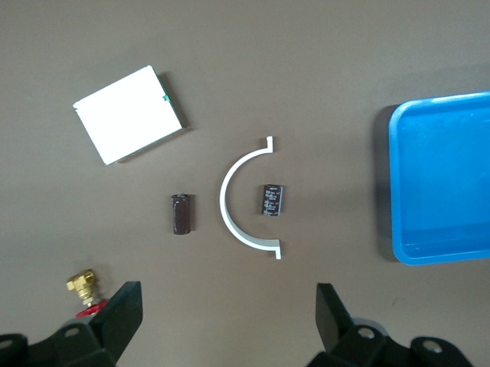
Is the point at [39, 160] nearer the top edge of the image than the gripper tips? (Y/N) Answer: Y
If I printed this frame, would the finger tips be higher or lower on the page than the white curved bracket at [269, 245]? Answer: lower
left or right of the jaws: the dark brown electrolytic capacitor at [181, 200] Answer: left
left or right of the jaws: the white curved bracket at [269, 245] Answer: right
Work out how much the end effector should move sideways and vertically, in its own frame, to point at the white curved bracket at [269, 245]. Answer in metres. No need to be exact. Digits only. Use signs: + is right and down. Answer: [0.05, 0.06]
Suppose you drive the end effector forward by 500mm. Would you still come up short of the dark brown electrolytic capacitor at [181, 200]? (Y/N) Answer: N
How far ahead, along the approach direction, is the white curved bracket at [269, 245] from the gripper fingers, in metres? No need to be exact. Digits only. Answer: 0.32
